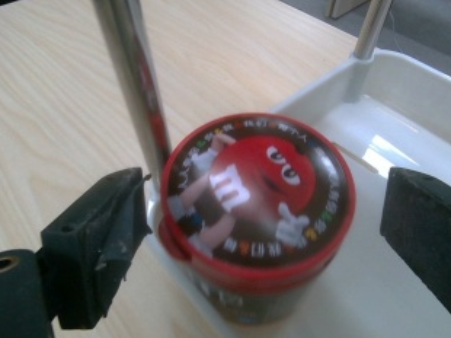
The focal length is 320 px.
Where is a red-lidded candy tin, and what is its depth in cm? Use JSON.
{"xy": [258, 191], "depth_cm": 10.3}
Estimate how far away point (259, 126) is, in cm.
12.2
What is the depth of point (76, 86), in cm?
30.2
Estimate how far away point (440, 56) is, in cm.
154.7
